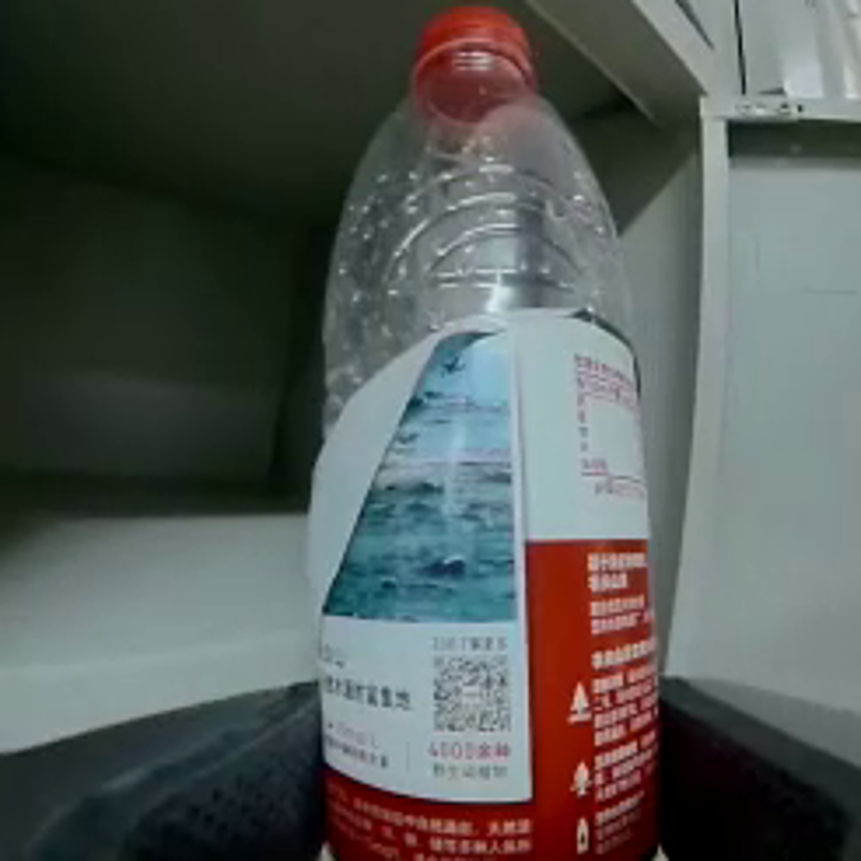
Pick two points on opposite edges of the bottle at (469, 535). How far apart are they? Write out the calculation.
Real size ~ 5.0 cm
Edge pixels: (312, 541), (644, 529)
Size in pixels = sqrt((644 - 312)**2 + (541 - 529)**2) = 332 px
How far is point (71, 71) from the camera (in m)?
0.203
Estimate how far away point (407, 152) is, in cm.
8.8
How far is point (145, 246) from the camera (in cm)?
37.3
